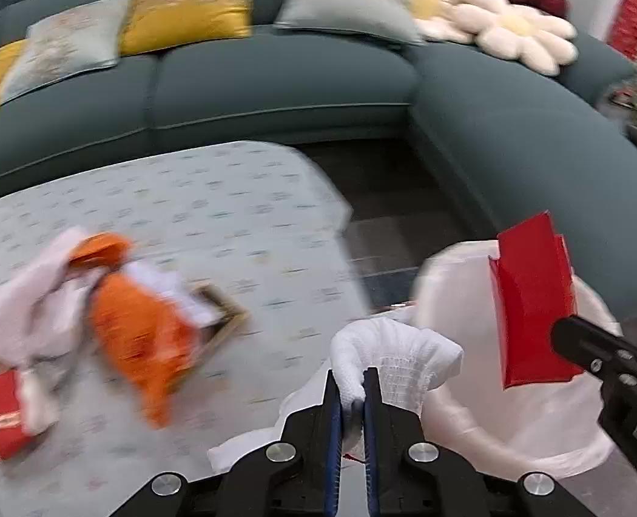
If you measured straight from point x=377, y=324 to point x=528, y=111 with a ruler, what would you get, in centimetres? 87.9 centimetres
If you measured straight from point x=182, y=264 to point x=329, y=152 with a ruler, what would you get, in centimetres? 98.8 centimetres
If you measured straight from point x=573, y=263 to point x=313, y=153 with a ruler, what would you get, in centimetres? 93.2 centimetres
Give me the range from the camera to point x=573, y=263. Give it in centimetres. Roughly 50.7 centimetres from the viewpoint.
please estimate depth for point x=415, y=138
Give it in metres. 0.974 metres or so.
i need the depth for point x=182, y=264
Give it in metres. 0.359 metres, roughly.
